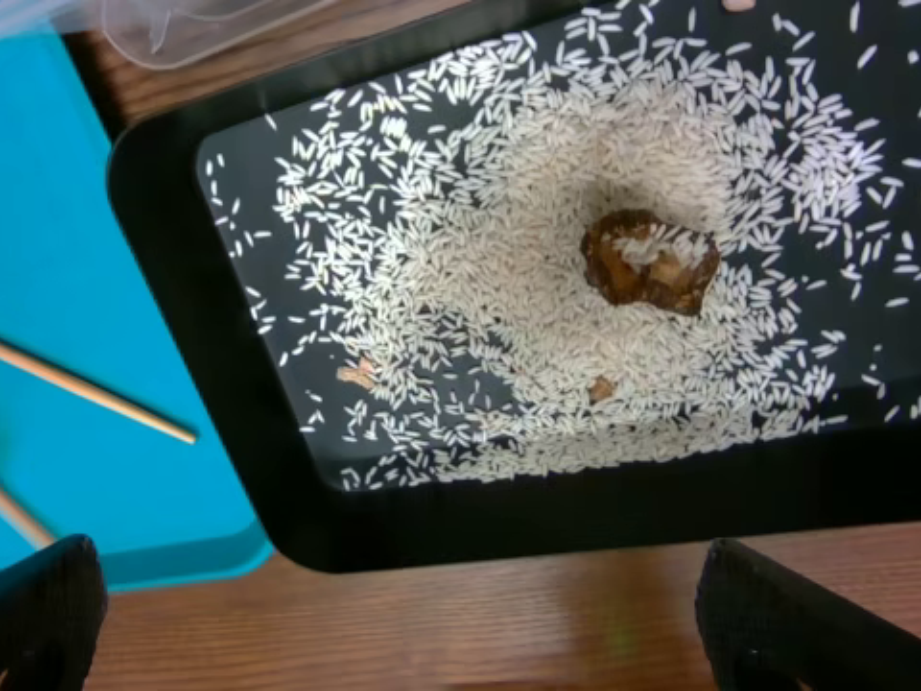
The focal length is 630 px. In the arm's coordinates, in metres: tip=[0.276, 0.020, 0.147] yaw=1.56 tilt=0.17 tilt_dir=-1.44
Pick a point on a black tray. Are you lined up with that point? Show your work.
Black tray: at (916, 471)
Spot straight below the gripper: (467, 261)
Offset right in the picture ~ 0.163 m
Offset up in the picture ~ -0.062 m
Picture right, in the arm's axes = (cos(yaw), sin(yaw)) = (cos(1.56), sin(1.56)) = (0.011, 1.000)
Picture up, in the arm's axes = (-sin(yaw), cos(yaw)) = (-1.000, 0.011)
Move = offset right * picture right + offset up * picture up = 0.163 * (0.011, 1.000) + (-0.062) * (-1.000, 0.011) = (0.064, 0.162) m
New position = tip + move = (0.276, 0.020) + (0.064, 0.162) = (0.340, 0.182) m
Length of the move = sqrt(0.064**2 + 0.162**2) = 0.174 m
Lined up (within 0.02 m)? 0.174 >= 0.02, so no
